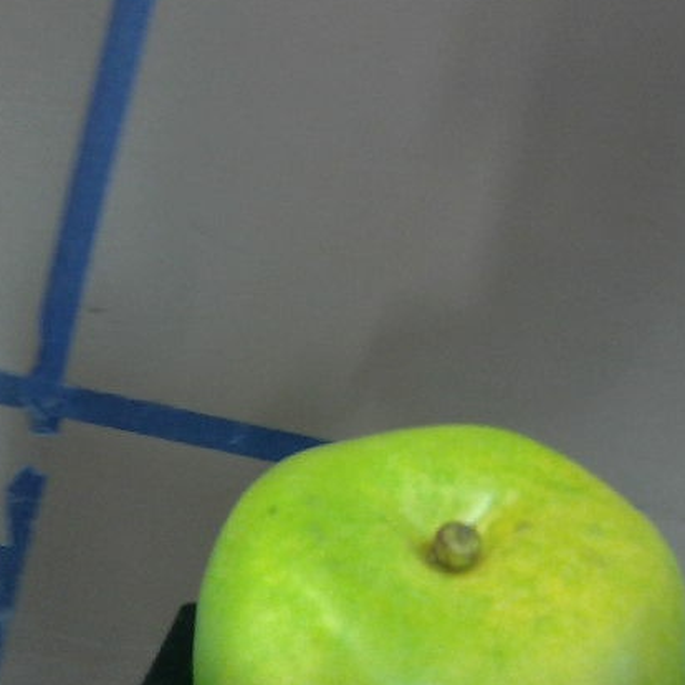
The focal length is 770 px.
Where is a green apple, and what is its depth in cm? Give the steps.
Position in the image: (437, 584)
Opposite edges: (202, 584), (684, 584)
Apparent span = 684 - 202 = 482 px
Physical span ≈ 9.2 cm
Distance from the camera = focal length × physical span / apparent span = 770 × 9.2 / 482 = 14.7 cm
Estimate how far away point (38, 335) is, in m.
0.212
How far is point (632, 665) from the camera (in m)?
0.127
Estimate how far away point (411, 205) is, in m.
0.216
